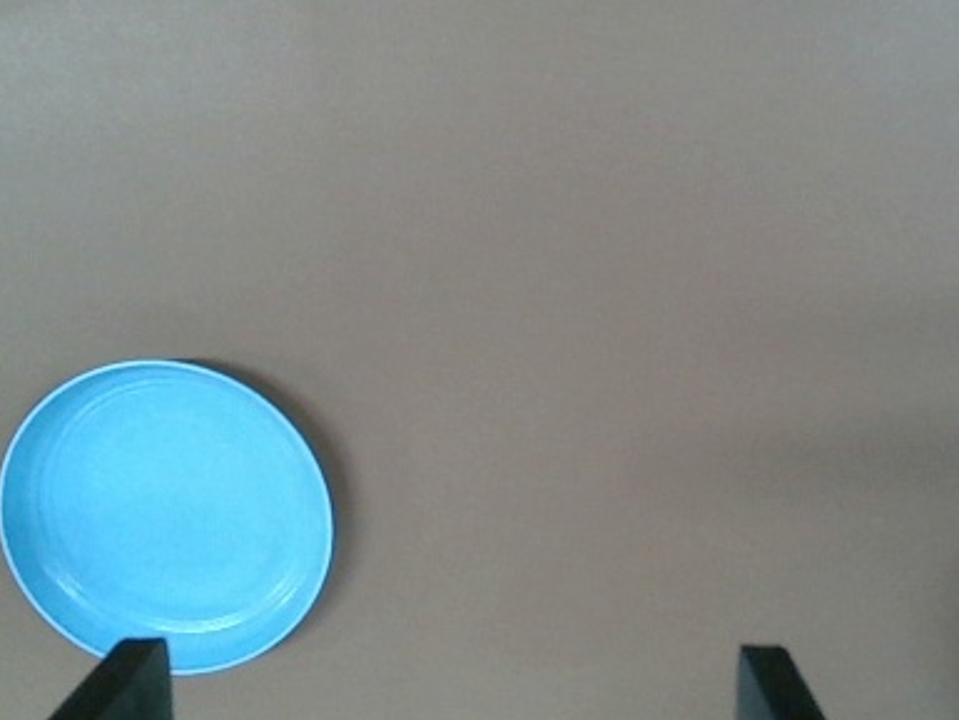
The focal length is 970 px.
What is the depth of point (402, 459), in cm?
58.3
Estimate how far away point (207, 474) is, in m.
0.581
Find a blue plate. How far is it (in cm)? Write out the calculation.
Position in the image: (163, 499)
Edge pixels: (1, 475), (330, 553)
Apparent span = sqrt((330 - 1)**2 + (553 - 475)**2) = 338 px
Real span ~ 20.0 cm
Distance = focal length * real span / apparent span = 970 * 20.0 / 338 = 57.4 cm
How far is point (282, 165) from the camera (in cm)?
54.7
